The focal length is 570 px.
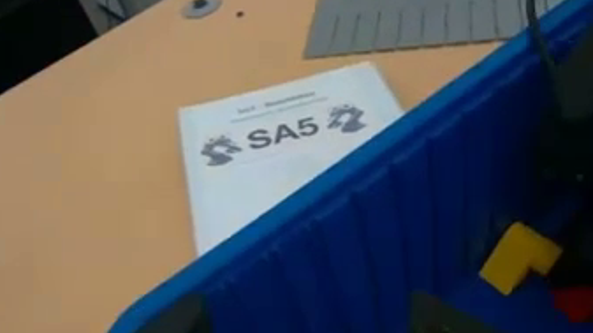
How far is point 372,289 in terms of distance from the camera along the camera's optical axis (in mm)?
421

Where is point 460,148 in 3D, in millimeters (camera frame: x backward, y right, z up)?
(-399, 111, 11)

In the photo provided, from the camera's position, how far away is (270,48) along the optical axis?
88.6 cm

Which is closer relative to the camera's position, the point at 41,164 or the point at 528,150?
the point at 528,150

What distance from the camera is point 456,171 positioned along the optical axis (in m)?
0.409

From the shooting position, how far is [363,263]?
1.303 feet

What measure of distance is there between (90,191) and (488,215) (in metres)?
0.500

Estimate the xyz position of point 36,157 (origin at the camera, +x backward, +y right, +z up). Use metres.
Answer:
(-0.815, -0.382, 0.013)

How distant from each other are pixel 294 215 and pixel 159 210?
0.374 meters

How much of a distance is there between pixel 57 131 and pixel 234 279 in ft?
2.058

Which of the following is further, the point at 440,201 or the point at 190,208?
the point at 190,208

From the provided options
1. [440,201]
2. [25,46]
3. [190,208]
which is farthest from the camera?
[25,46]

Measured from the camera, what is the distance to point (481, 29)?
0.800m

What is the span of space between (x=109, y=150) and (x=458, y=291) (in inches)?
20.09

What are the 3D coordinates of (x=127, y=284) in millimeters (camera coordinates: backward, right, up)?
(-605, -185, -129)

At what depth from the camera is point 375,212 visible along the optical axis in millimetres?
377

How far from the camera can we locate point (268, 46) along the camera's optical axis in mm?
892

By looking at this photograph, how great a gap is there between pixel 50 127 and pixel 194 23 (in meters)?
0.304

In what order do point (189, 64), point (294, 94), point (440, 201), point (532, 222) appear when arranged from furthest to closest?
point (189, 64), point (294, 94), point (532, 222), point (440, 201)

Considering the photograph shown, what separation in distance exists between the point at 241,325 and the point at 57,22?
5.313 feet

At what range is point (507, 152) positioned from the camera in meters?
0.441

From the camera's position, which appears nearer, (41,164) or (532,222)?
(532,222)

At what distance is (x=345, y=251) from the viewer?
378mm
